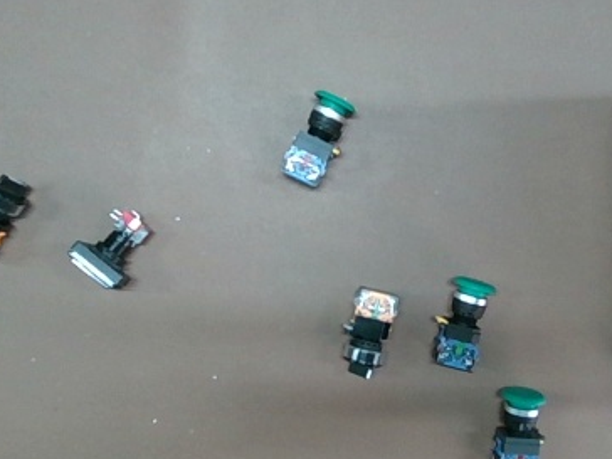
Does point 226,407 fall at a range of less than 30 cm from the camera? No.
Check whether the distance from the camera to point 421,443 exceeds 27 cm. Yes.
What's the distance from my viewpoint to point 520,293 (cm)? 57.8
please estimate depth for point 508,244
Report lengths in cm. 57.7
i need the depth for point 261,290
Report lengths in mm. 581
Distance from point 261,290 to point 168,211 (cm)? 10.7
